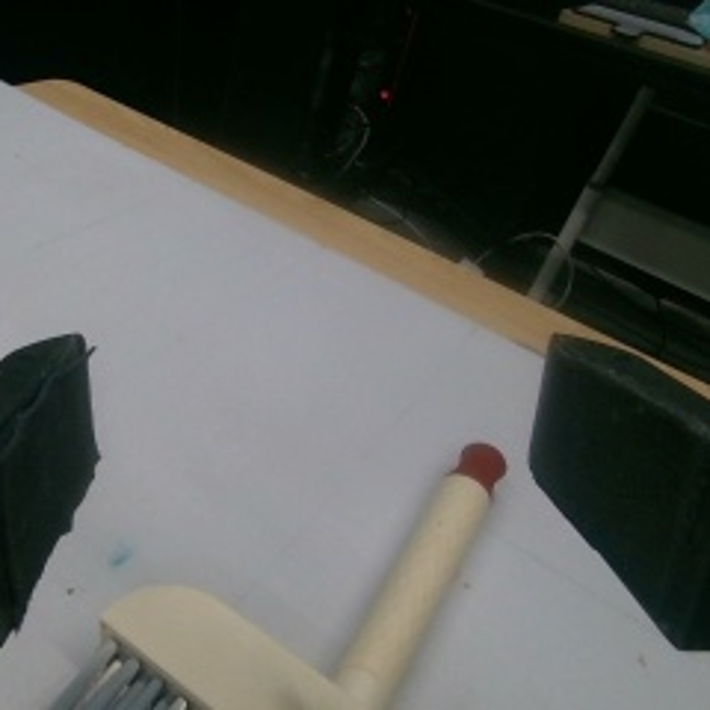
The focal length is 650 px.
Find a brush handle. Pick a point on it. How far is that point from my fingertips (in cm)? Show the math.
Where the fingertips would meet: at (313, 392), depth ≈ 11.2 cm
Brush handle: at (374, 664), depth ≈ 21.7 cm
Ahead = object depth - fingertip depth = 21.7 - 11.2 = 10.5 cm
Right of the fingertips ≈ 2.9 cm
Down from the fingertips ≈ 9.9 cm
Straight-line distance = sqrt(ahead^2 + right^2 + down^2) = sqrt(10.5^2 + 2.9^2 + 9.9^2) = 14.7 cm
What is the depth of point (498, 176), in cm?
171.3
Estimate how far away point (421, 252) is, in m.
0.513
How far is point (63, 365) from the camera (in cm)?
8.7
